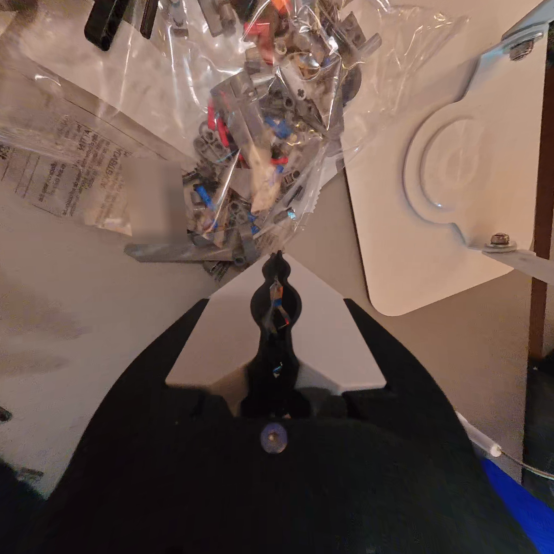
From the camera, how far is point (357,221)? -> Approximately 18.2 cm
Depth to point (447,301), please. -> Approximately 22.5 cm
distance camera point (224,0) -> Approximately 13.0 cm
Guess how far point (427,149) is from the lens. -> Approximately 17.0 cm
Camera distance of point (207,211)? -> Approximately 15.5 cm
